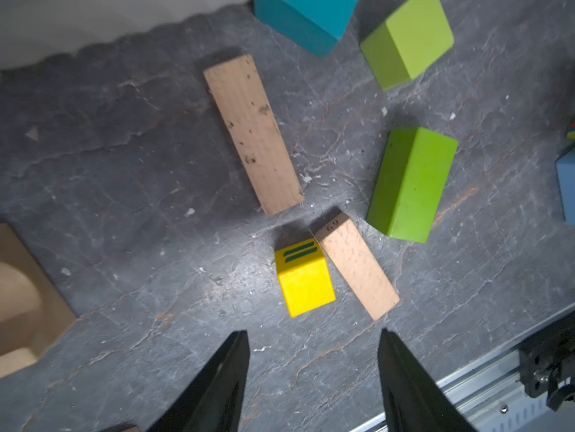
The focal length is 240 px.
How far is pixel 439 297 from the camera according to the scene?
0.19m

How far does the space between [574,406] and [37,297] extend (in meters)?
0.53

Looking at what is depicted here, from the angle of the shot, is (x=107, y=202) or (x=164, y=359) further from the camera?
(x=164, y=359)

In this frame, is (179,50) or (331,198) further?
(331,198)

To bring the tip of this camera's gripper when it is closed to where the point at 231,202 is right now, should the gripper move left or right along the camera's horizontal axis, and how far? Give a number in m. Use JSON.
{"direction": "left", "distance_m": 0.042}

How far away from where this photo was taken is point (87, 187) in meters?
0.13

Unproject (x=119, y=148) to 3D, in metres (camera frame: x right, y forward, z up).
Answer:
(-0.085, 0.131, 0.032)

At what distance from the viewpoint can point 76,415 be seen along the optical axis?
166 mm

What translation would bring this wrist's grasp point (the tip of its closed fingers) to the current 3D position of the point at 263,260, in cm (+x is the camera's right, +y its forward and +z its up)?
(-2.5, 6.3, 2.2)

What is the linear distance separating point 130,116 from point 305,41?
0.314 feet

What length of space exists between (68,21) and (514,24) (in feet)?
0.83

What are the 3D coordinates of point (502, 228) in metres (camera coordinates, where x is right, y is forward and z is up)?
(0.182, 0.186, -0.010)

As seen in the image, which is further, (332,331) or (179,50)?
(332,331)

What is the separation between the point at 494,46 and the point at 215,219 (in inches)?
8.30

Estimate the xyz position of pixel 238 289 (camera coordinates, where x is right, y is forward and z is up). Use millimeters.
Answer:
(-31, 161, -45)

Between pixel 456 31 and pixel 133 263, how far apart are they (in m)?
0.24

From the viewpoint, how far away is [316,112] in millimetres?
140

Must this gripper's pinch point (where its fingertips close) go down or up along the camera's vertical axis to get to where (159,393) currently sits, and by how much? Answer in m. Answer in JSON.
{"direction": "down", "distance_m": 0.062}

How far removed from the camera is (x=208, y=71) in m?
0.12

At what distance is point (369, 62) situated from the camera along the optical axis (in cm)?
13.5

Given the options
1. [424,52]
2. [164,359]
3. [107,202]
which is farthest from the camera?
[164,359]

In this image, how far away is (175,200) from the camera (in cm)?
14.2

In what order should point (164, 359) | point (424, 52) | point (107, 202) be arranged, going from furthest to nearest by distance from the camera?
point (164, 359), point (107, 202), point (424, 52)

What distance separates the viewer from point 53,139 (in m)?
0.13

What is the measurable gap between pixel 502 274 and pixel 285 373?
20.4cm

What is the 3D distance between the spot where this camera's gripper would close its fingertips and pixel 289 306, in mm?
44

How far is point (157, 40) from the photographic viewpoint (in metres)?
0.12
